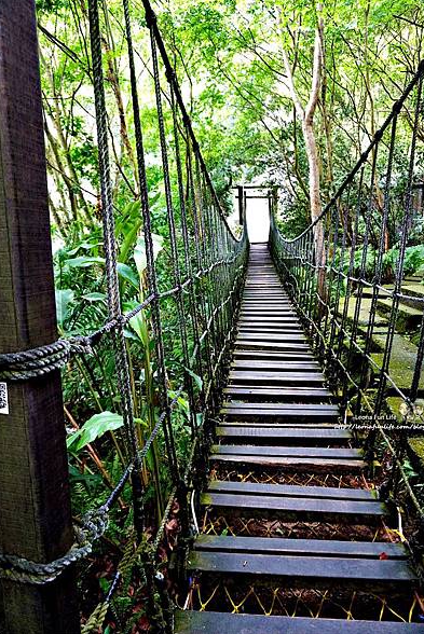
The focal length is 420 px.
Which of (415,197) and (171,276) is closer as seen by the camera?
(171,276)

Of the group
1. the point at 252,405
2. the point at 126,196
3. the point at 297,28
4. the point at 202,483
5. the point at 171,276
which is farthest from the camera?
the point at 297,28

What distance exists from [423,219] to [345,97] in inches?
136

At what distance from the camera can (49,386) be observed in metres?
0.46

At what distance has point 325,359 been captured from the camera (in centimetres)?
288

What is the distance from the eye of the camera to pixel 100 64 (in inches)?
24.4

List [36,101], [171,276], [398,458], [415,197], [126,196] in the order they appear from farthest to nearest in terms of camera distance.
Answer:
1. [415,197]
2. [126,196]
3. [171,276]
4. [398,458]
5. [36,101]

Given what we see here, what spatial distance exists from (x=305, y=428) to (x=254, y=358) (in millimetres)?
1250

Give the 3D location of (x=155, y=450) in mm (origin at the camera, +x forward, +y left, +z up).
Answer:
(1310, 175, -415)

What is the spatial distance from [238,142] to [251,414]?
742cm

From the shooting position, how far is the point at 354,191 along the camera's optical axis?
7605 millimetres

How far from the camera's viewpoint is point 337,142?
760 cm

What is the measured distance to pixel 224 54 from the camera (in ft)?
17.5

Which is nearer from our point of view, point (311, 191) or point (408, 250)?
point (408, 250)

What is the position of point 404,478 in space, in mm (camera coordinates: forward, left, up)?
(1299, -592, -497)

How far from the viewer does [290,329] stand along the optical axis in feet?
13.2

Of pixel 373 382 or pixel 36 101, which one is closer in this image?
pixel 36 101

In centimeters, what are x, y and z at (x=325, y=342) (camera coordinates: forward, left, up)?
(290, -78, -18)

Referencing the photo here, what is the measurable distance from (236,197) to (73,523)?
14.0m

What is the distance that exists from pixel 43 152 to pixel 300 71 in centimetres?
707

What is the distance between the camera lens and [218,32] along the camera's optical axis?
13.9 ft

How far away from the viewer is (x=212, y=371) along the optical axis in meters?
2.05

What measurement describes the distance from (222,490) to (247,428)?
1.59 ft
